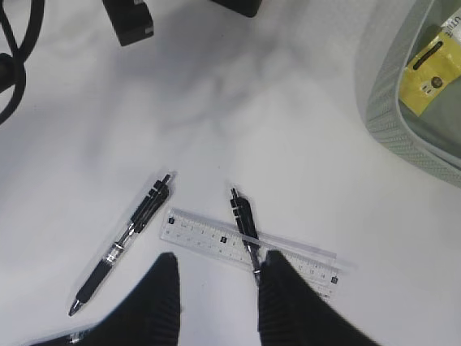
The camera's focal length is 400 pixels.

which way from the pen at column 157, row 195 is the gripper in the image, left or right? Right.
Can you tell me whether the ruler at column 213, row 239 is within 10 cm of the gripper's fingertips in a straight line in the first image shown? No.
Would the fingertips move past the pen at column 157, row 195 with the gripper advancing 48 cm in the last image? Yes.
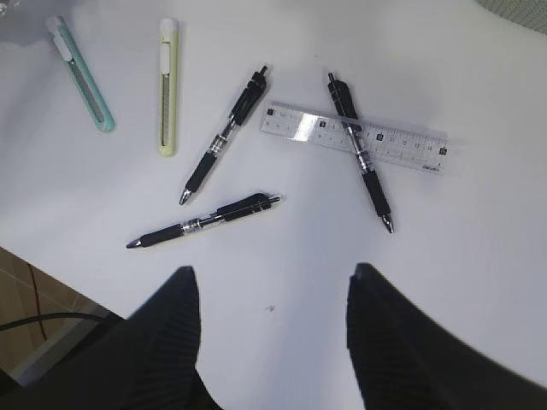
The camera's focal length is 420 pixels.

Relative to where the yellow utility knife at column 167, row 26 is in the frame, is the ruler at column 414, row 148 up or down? Down.
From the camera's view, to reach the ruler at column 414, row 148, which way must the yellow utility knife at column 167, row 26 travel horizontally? Right.
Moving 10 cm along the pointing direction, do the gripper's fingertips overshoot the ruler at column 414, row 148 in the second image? No.
